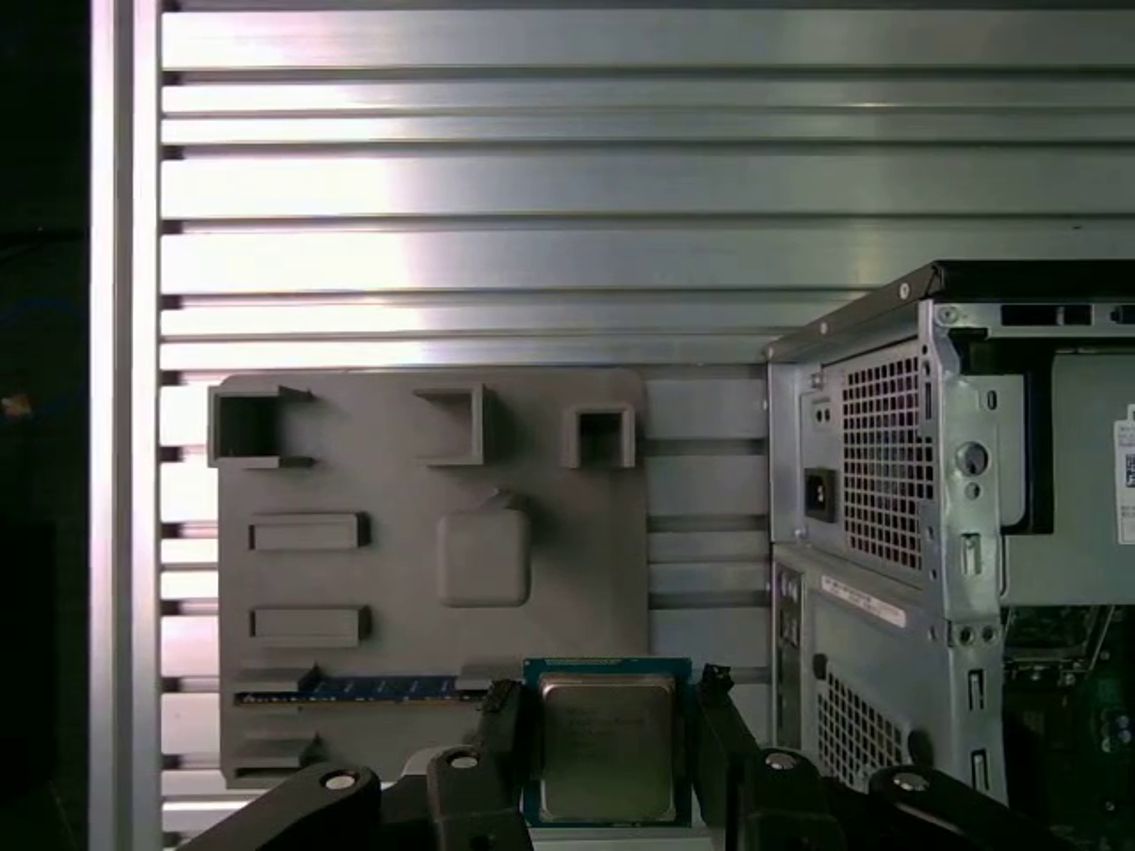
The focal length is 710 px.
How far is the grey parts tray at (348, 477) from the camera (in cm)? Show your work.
Physical size ~ 21.8 cm
Opposite edges: (220, 580), (645, 570)
Apparent size = sqrt((645 - 220)**2 + (580 - 570)**2) = 425 px
Distance from the camera = focal length * physical size / apparent size = 710 * 21.8 / 425 = 36.4 cm
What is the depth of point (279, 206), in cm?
37.0
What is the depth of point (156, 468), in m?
0.366
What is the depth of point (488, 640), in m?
0.358
